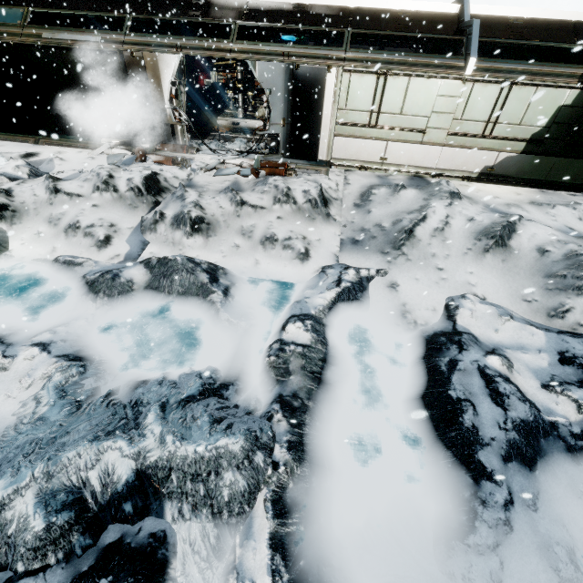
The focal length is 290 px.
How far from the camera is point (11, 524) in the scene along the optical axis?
286cm

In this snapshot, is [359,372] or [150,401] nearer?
[150,401]

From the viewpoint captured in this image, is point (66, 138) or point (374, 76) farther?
point (66, 138)

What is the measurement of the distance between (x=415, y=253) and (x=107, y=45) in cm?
1178

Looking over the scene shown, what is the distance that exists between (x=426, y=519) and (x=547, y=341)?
4.21 meters

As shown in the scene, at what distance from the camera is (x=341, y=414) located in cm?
453

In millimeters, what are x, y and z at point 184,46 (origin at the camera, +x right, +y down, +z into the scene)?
(-3434, -7847, 9352)

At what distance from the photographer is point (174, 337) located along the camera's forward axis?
18.6 feet

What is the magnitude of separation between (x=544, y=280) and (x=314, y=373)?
230 inches

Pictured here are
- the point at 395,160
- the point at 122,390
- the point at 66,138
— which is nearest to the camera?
the point at 122,390

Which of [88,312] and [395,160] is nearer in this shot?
[88,312]

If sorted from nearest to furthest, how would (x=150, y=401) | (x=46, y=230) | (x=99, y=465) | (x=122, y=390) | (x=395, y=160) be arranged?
(x=99, y=465), (x=150, y=401), (x=122, y=390), (x=46, y=230), (x=395, y=160)

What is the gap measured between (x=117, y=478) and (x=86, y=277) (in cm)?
465

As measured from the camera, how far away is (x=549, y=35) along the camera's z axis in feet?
30.8

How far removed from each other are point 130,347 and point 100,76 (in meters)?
9.99

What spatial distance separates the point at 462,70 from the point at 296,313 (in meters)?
9.12

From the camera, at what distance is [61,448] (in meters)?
3.40

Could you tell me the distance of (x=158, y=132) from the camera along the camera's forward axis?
10539mm

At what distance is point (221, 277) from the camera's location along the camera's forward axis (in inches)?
259

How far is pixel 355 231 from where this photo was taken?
8.06m

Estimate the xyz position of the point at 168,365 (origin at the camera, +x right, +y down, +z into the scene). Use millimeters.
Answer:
(-2168, 1304, 5121)

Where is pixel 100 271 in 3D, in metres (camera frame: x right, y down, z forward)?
(-4.25, -0.46, 6.49)

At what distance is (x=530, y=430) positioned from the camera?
4055mm
